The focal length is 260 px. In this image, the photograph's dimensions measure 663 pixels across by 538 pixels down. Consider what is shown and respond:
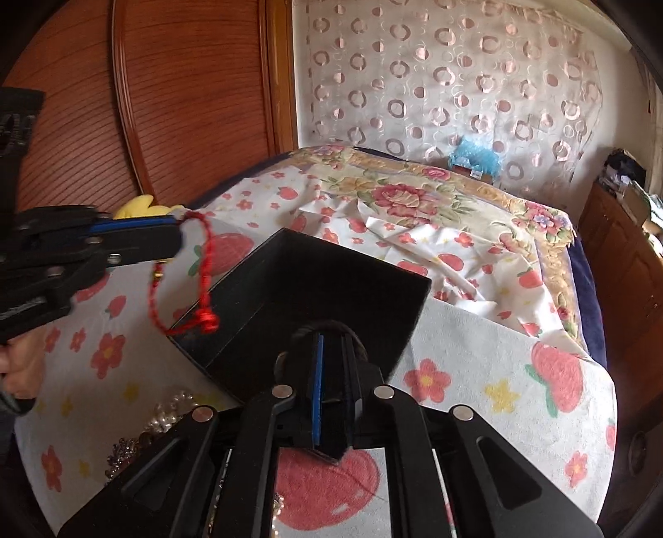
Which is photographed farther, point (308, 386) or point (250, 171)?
point (250, 171)

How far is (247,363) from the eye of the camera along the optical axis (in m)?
0.18

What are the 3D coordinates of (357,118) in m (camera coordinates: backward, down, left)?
(-1.723, -1.269, -0.212)

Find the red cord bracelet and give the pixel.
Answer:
(203, 282)

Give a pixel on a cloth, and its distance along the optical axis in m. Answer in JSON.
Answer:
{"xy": [489, 355], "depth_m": 0.176}

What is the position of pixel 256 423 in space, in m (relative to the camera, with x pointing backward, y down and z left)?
(-0.062, 0.041, 0.021)

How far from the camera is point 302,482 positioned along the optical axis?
121mm

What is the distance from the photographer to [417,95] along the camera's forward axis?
1.38 meters

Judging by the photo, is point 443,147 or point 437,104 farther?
point 443,147

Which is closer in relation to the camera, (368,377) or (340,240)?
(368,377)

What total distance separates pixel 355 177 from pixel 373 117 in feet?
3.35

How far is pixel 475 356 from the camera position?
0.18 metres

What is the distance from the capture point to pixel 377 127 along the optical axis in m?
1.70

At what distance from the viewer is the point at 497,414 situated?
14.0 cm

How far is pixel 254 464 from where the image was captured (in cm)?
4.8

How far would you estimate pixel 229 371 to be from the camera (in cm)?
17.4

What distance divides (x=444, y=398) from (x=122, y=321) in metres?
0.32

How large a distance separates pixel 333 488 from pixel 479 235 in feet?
2.84

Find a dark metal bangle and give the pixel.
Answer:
(327, 328)

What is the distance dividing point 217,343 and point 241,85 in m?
1.15
